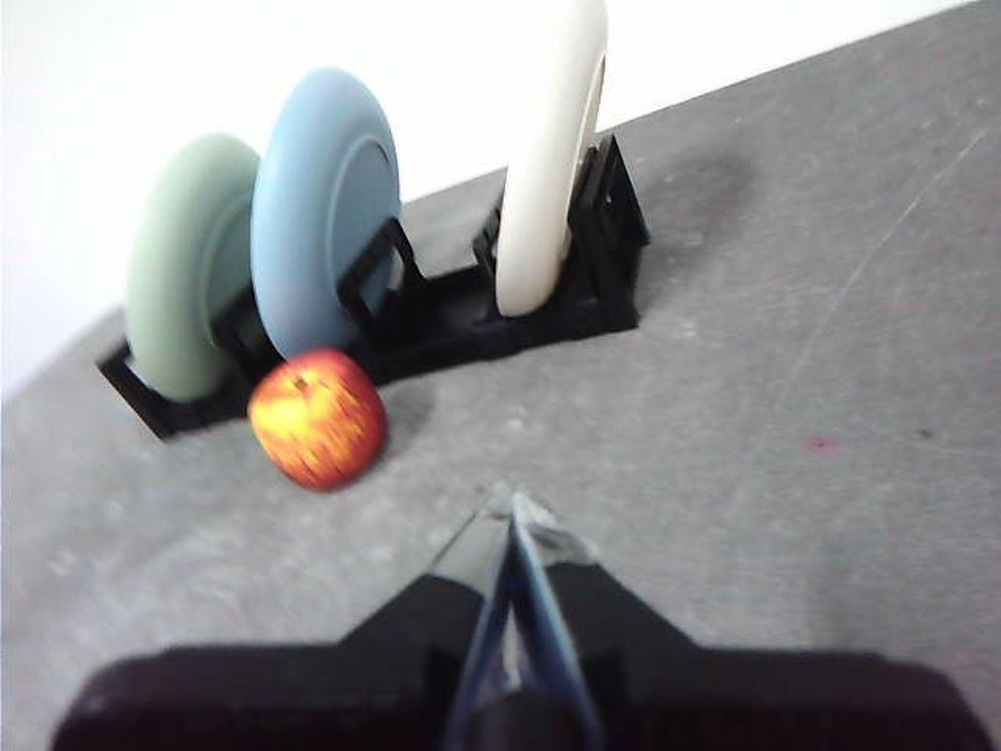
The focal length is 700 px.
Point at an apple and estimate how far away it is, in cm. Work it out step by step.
Position in the image: (318, 413)
Edge pixels: (285, 363), (355, 476)
Apparent size = sqrt((355 - 285)^2 + (476 - 363)^2) = 133 px
Physical size ≈ 7.6 cm
Depth = focal length * physical size / apparent size = 700 * 7.6 / 133 = 40.0 cm
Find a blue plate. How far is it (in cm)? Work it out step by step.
Position in the image: (329, 176)
Edge pixels: (276, 347), (364, 86)
Apparent size = sqrt((364 - 276)^2 + (347 - 86)^2) = 275 px
Physical size ≈ 16.9 cm
Depth = focal length * physical size / apparent size = 700 * 16.9 / 275 = 43.0 cm
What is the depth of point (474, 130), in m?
0.762
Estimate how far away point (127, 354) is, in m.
0.535
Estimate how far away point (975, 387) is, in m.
0.273
